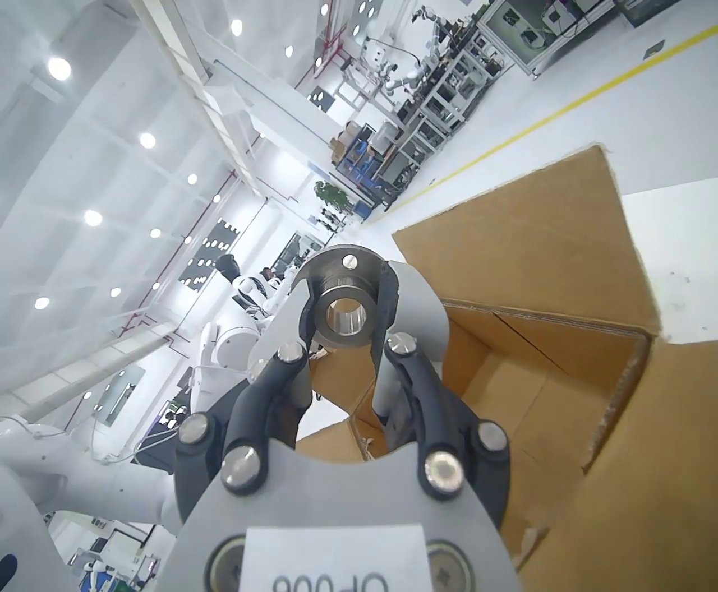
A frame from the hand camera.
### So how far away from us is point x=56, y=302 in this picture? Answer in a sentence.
The estimated depth of point x=56, y=302 from the camera is 417 centimetres.

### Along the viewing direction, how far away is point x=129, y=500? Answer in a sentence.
The estimated depth of point x=129, y=500 from the camera is 44 centimetres.

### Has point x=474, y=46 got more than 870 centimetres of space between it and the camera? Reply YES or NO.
NO

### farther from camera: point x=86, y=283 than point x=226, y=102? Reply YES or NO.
YES

